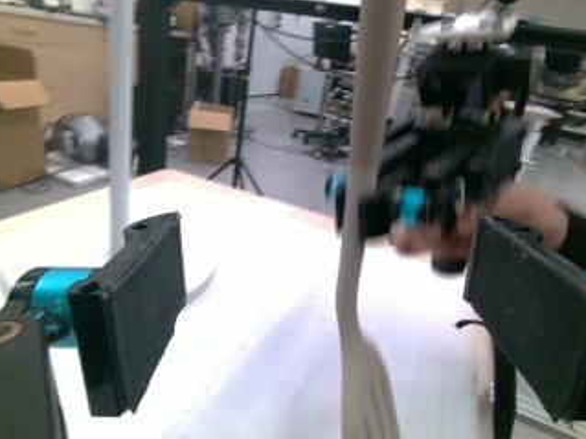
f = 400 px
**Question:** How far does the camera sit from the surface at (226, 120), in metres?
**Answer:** It's roughly 2.621 metres from the lens.

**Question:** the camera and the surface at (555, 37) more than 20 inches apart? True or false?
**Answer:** True

